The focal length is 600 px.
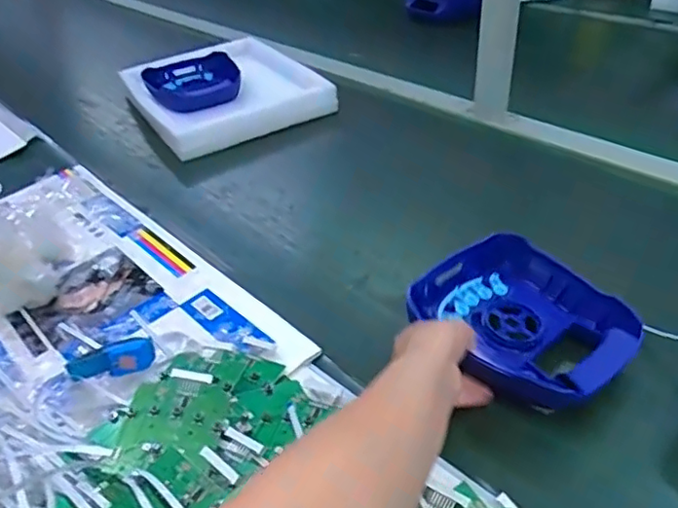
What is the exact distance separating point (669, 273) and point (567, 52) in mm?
883

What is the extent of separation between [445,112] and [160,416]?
74.4 centimetres

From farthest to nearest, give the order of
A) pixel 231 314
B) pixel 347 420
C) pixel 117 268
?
pixel 117 268
pixel 231 314
pixel 347 420

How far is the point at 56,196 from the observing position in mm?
857

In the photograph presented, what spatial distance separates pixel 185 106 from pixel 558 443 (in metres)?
0.859

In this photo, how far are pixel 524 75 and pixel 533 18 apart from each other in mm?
136

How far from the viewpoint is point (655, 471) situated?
0.490m

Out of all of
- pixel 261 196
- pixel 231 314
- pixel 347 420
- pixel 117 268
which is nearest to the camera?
pixel 347 420

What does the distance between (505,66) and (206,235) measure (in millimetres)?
525

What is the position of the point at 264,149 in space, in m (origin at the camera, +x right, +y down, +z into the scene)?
(-0.122, -0.171, 0.980)

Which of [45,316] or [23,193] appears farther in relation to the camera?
[23,193]

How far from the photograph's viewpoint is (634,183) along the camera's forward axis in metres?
0.818

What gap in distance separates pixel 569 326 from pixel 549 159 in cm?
38.3

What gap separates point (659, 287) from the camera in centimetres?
79.3

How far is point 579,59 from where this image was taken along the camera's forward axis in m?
1.493

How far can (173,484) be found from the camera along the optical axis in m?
0.395

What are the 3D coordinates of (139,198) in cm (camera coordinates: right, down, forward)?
(-28.7, -8.1, 85.6)

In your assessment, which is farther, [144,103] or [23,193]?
[144,103]

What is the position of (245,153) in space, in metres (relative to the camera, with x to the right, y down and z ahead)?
(-0.152, -0.164, 0.975)

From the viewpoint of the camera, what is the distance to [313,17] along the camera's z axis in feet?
6.557

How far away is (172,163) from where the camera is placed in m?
0.987

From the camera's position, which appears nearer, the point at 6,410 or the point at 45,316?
the point at 6,410

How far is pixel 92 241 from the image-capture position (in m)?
0.763
